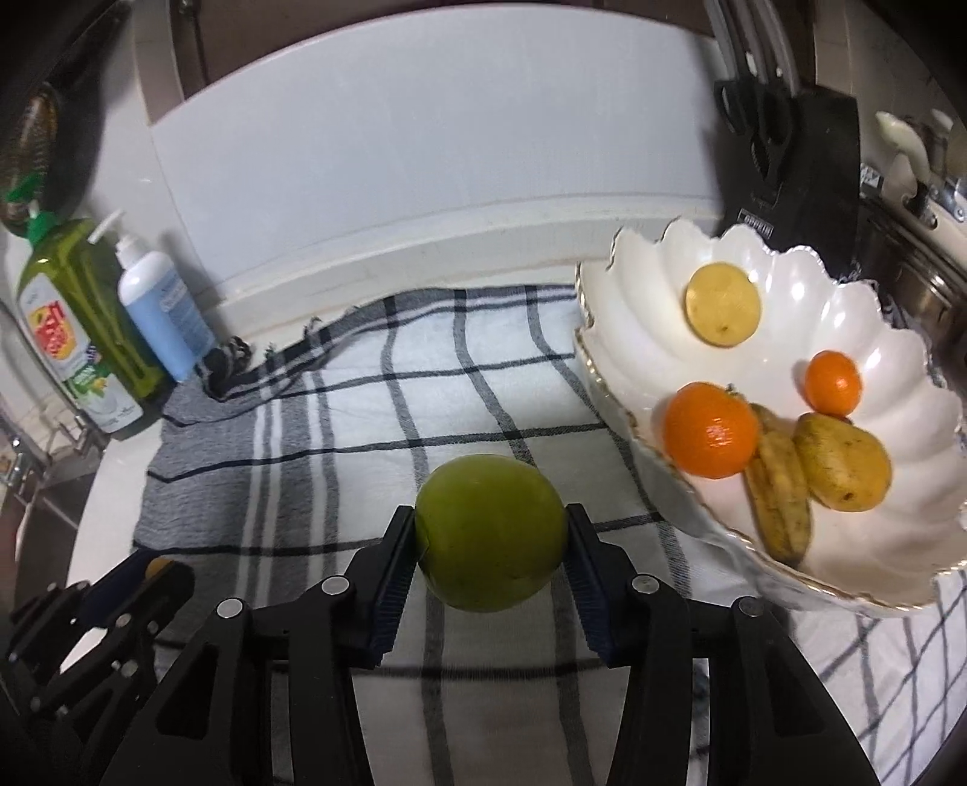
Measured horizontally, which side edge of the photo is a longer distance from the checked towel at column 273, row 476: left or right?
Right
With the gripper at the image centre, which of its sides is less likely to bump the checked towel at column 273, row 476, left or right?
Right
